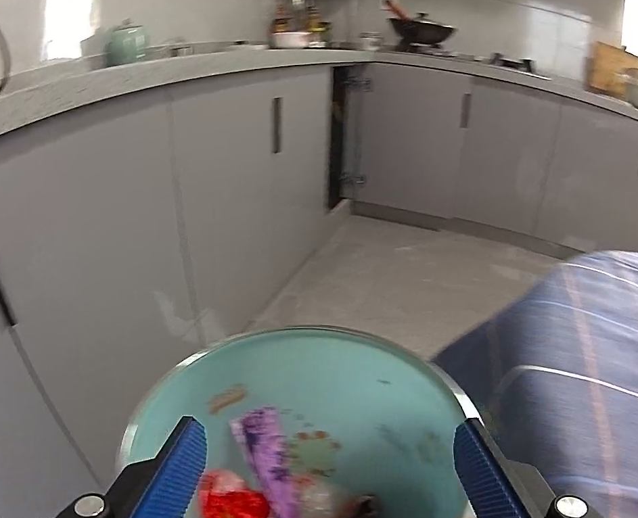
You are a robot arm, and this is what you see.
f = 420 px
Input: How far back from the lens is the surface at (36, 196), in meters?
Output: The depth is 0.443m.
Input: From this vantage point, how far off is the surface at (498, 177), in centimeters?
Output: 164.5cm, roughly.
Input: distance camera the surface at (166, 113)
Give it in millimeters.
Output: It's 647mm away.
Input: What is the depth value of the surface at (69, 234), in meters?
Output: That's 0.511m.
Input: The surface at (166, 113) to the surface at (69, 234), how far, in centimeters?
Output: About 26.5cm apart.
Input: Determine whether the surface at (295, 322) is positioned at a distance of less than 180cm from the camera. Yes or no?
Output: Yes
